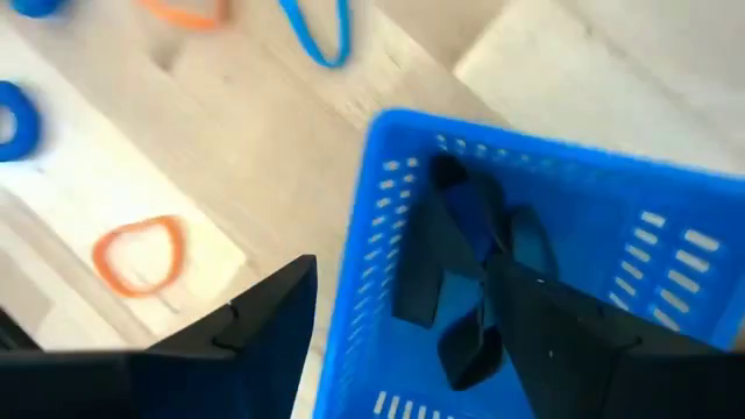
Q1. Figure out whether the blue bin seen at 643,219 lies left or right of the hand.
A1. That's right.

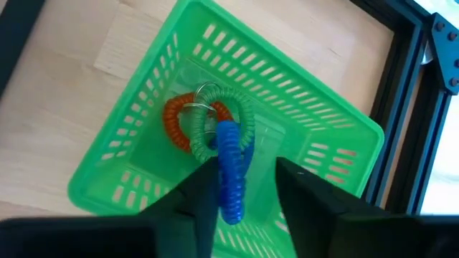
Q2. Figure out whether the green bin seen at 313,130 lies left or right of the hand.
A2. That's right.

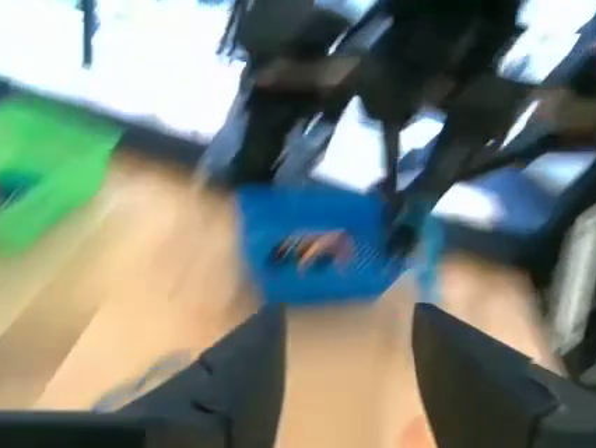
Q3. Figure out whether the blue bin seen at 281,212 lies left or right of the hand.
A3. That's left.

